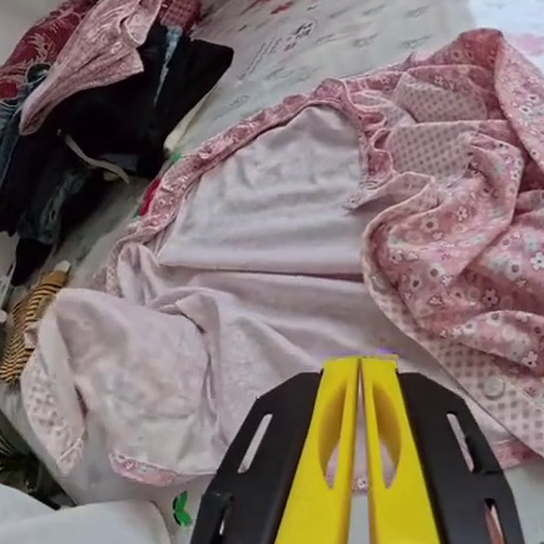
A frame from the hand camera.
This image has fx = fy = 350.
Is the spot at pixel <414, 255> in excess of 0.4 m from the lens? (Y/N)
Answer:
N
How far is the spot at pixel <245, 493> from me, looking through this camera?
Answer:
0.066 m
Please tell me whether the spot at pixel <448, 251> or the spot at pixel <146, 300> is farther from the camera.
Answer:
the spot at pixel <146, 300>
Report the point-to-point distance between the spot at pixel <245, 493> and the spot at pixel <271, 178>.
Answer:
0.373 m
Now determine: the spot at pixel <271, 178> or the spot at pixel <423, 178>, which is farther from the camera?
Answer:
the spot at pixel <271, 178>
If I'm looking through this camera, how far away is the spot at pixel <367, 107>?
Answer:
0.355 m
